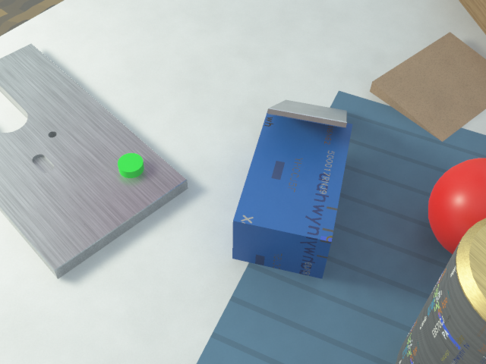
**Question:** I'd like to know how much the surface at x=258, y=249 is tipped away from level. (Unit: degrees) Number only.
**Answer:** 90

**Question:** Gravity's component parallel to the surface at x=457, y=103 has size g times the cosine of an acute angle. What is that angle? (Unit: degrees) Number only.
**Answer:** 82

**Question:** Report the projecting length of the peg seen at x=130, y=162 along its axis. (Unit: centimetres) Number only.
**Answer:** 0.7

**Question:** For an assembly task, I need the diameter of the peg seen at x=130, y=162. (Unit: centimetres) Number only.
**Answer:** 1.8

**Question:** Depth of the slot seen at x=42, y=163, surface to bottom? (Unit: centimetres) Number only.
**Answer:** 0.3

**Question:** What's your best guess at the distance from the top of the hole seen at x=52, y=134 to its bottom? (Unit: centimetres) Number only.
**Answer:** 0.4

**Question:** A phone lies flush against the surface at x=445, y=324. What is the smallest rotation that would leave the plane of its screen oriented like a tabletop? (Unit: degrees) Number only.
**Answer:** 90

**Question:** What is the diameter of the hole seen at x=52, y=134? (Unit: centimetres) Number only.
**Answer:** 0.6

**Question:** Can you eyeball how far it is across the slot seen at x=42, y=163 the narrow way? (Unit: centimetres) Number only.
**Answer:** 1.0

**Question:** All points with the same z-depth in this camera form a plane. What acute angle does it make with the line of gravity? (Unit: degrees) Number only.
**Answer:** 51

